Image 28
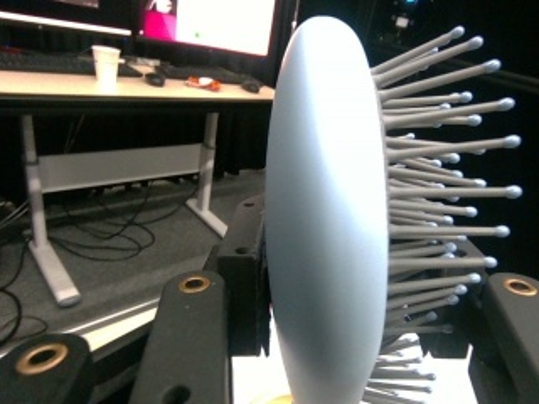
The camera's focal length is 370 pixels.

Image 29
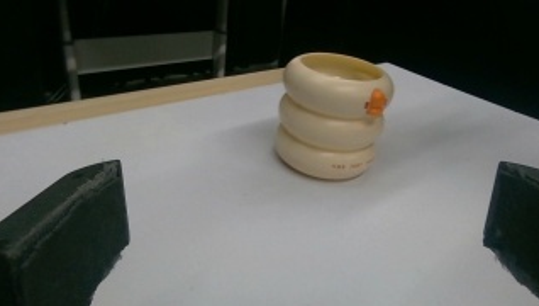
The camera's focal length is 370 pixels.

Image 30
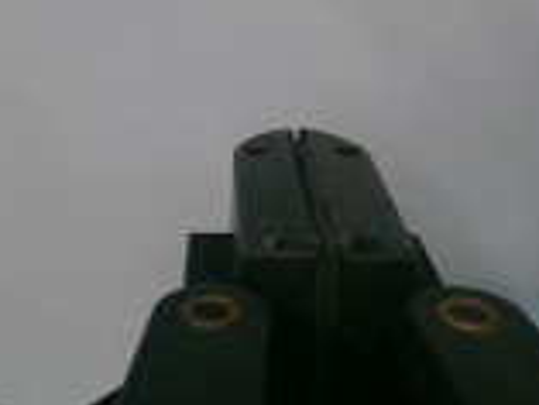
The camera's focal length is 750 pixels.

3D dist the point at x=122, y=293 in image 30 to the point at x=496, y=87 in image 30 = 8.1 centimeters
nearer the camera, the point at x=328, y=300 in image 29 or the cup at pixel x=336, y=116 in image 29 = The point at x=328, y=300 in image 29
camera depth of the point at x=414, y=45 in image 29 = 132.3 centimeters
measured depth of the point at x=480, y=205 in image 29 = 35.3 centimeters
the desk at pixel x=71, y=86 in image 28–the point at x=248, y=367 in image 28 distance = 91.1 centimeters
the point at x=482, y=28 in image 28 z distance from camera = 111.7 centimeters
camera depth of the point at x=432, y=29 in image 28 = 124.0 centimeters
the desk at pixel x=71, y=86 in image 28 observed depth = 100.4 centimeters
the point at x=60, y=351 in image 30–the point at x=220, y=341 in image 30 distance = 8.1 centimeters
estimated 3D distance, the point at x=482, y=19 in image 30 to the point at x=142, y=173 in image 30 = 7.4 centimeters
